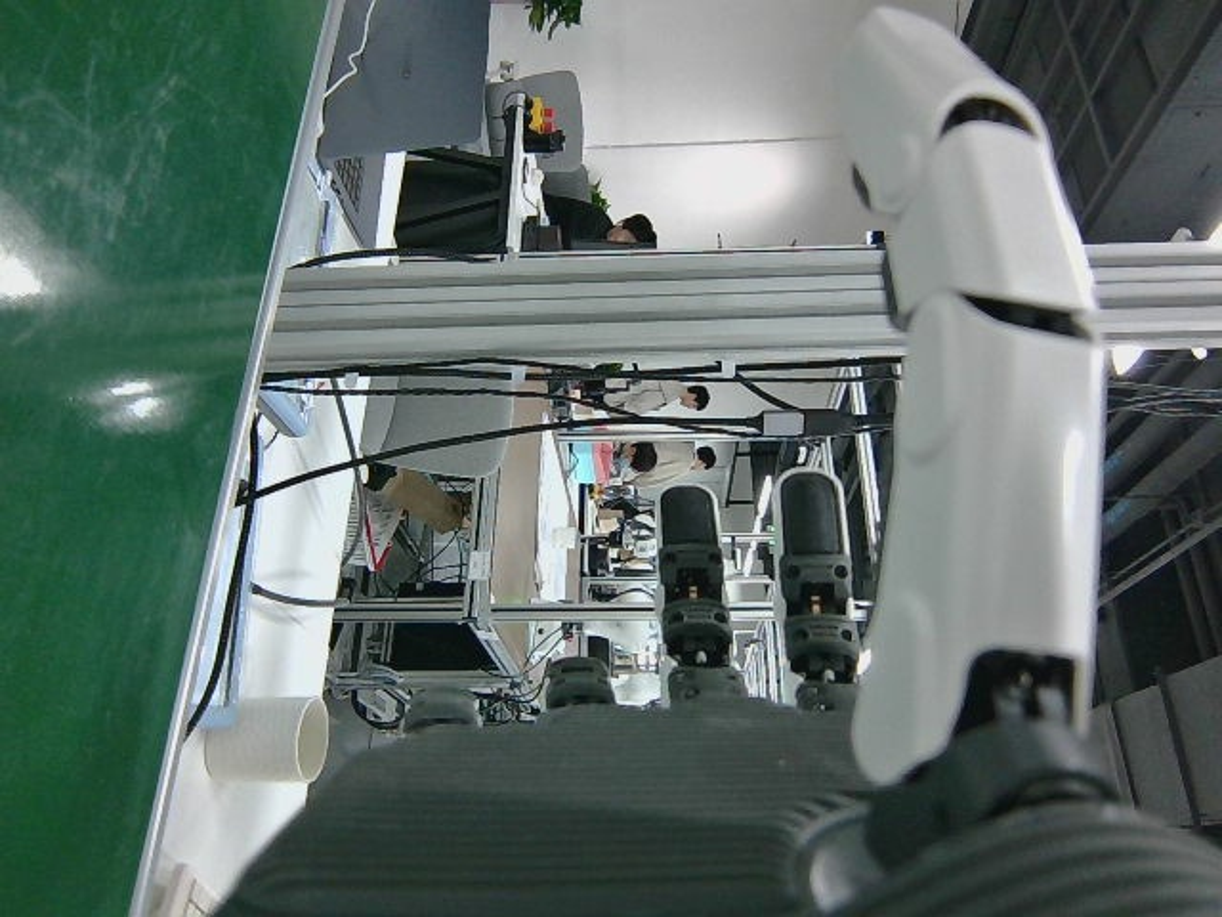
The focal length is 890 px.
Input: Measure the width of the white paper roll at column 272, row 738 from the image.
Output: 7.8 cm
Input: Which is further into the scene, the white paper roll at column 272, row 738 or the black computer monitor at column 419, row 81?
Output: The black computer monitor
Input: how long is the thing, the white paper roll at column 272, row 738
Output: 12.6 cm
